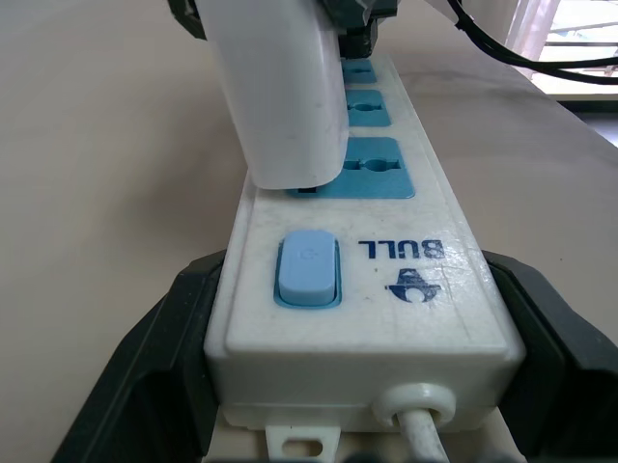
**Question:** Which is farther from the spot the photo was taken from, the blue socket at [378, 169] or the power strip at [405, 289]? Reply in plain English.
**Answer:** Of the blue socket at [378, 169] and the power strip at [405, 289], the one with the larger depth is the blue socket.

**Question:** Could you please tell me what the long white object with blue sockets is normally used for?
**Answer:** It is used to supply electricity to several plugged-in devices at once.

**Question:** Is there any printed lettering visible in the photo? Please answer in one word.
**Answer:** Yes

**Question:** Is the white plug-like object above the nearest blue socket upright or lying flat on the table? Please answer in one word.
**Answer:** Upright

